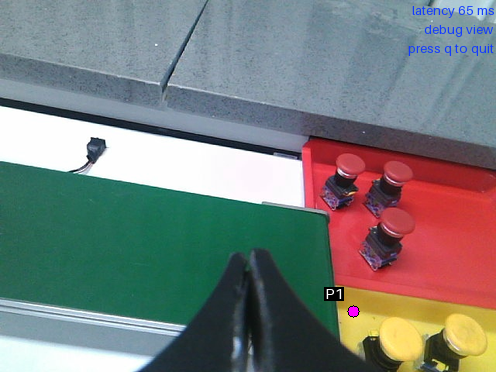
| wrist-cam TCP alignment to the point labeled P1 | 4.5 inches to the right and 8.5 inches down |
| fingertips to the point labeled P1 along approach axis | 9.8 inches |
